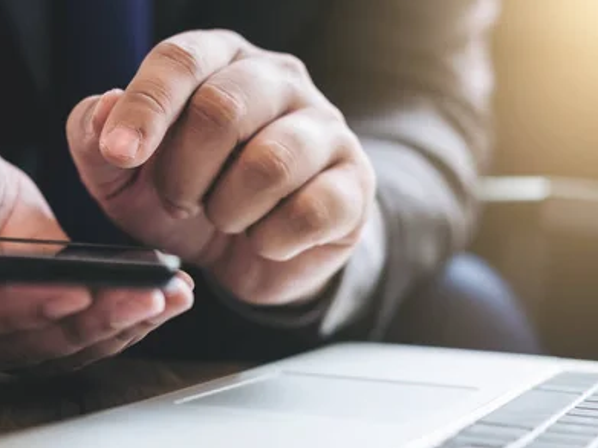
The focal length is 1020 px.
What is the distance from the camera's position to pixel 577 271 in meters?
1.33

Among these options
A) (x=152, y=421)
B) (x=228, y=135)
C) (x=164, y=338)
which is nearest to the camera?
(x=152, y=421)

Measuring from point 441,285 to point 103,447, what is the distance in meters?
0.49

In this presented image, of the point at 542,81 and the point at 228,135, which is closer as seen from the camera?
the point at 228,135

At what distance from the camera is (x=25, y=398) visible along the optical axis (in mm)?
402

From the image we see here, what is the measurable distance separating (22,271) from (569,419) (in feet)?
0.59

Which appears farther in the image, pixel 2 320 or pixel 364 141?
pixel 364 141

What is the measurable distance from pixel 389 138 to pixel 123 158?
1.35ft

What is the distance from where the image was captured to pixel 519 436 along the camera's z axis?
0.30m

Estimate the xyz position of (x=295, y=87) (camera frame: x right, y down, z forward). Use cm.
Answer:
(0, -6, 46)

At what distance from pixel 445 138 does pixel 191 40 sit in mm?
404

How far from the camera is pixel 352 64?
0.86 m

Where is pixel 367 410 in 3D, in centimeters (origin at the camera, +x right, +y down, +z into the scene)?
(2, 6, 35)

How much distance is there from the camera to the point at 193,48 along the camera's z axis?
16.9 inches

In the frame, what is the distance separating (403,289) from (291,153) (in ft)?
0.91

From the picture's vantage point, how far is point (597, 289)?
1.38 meters

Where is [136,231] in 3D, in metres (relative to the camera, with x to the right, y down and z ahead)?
(-0.08, 0.00, 0.50)

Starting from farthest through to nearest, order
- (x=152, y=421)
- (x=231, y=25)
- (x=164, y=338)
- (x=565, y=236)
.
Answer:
(x=565, y=236) → (x=231, y=25) → (x=164, y=338) → (x=152, y=421)

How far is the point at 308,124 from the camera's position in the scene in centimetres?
45

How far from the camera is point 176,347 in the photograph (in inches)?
26.2

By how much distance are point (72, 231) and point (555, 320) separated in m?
0.88

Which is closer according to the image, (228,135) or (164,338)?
(228,135)

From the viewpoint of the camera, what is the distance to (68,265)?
28 cm
